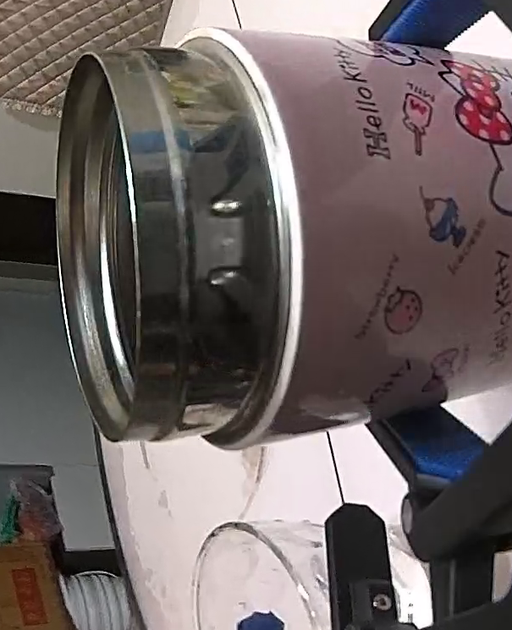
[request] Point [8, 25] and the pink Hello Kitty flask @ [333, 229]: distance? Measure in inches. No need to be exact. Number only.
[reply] 45
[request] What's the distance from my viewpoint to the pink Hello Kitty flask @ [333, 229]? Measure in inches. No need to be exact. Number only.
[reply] 3
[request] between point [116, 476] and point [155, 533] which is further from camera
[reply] point [116, 476]
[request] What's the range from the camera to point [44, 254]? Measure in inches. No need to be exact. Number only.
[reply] 114
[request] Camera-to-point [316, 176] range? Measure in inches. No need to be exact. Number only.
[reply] 3
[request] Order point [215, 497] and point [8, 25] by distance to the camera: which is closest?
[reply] point [215, 497]
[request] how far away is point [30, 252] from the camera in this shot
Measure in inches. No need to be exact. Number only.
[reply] 113
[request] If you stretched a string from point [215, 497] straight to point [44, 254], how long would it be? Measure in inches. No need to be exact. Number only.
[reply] 106
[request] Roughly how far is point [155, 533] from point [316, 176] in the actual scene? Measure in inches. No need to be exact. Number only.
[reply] 18
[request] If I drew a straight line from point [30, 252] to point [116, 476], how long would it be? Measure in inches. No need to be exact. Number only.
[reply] 99
